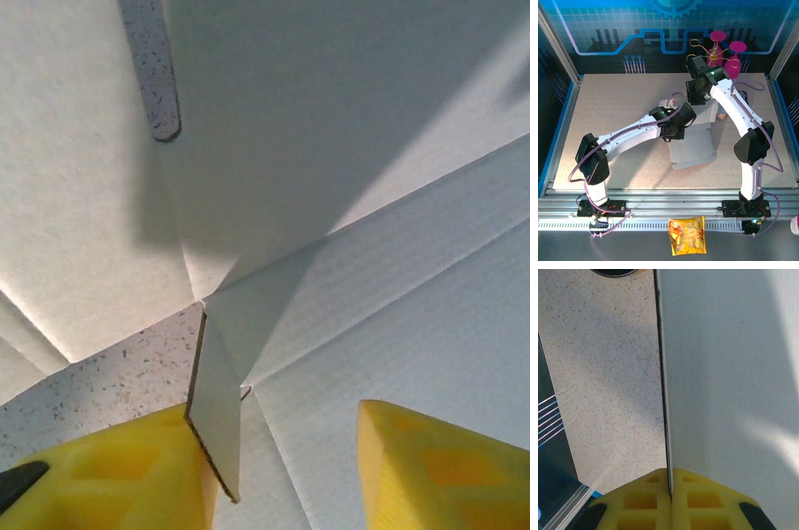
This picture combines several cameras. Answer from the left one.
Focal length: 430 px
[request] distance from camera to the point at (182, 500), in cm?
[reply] 6.3
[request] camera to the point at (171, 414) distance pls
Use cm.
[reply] 8.2
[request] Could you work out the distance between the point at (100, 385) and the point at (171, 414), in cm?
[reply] 18.1
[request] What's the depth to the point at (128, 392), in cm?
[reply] 24.2
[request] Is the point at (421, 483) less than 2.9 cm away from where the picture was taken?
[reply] No.
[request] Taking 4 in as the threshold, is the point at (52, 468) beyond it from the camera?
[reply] No.
